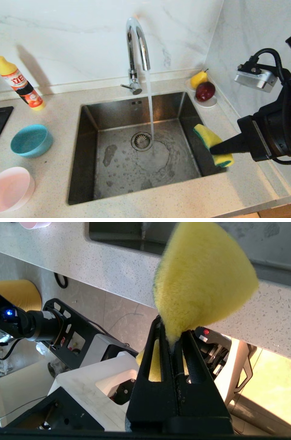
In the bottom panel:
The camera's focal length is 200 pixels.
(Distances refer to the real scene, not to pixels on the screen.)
Input: The point at [253, 365] is how far from the point at [79, 384]? Round it. Tell me briefly.
Output: I get 117 cm.
Input: Let me know the depth of the point at [105, 296]. Round it. Tell me briefly.
Output: 168 cm, roughly.
Input: Does the camera see the point at [55, 331] from a shorter distance than the point at [253, 365]?
Output: yes
Input: Distance of the point at [79, 384] from the lens? Round it. Tell me briefly.
Output: That's 30 cm.
